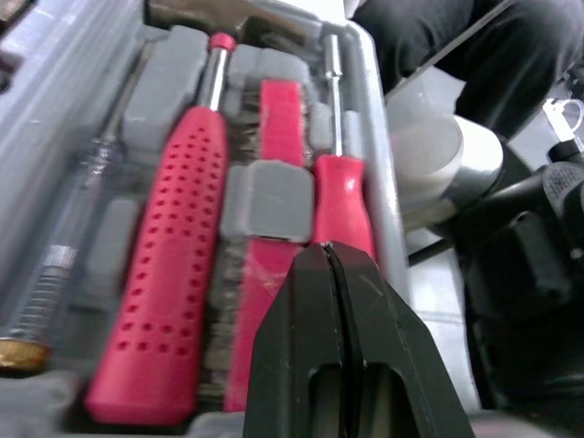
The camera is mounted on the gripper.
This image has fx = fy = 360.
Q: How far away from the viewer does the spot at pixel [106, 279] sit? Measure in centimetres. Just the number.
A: 9.6
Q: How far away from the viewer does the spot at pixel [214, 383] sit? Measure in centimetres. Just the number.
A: 8.9
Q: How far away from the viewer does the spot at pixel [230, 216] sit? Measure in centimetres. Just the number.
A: 11.2
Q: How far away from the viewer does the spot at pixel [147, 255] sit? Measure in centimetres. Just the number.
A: 9.7
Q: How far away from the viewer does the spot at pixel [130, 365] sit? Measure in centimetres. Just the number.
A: 8.1
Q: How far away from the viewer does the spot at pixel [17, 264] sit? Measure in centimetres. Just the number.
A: 8.6
